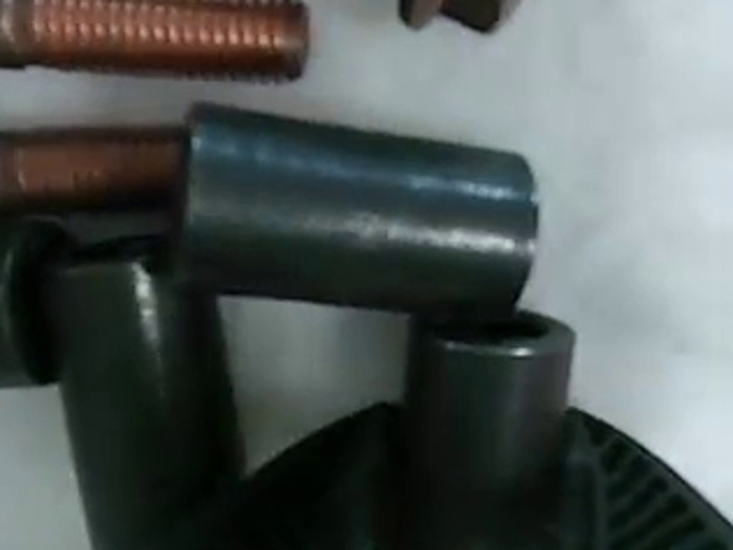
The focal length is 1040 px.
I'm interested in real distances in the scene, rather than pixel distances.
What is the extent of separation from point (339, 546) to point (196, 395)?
28mm

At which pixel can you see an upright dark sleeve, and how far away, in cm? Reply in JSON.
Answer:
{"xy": [474, 493], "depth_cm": 11.8}

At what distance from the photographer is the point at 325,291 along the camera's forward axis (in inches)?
4.90

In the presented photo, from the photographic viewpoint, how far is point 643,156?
0.14 meters

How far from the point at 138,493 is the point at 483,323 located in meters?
0.05

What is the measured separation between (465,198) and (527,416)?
0.086ft

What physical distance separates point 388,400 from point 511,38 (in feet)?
0.17

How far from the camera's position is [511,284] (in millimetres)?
123

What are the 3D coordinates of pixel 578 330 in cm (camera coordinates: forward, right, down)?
(14.3, 2.9, 0.8)

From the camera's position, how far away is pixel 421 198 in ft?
0.39

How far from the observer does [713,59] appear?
0.13 metres

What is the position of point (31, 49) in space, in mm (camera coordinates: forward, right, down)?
(125, -38, -26)

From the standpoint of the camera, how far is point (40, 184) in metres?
0.13

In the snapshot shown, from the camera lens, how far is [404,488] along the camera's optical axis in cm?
12.4

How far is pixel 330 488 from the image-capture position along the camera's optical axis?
0.11 metres
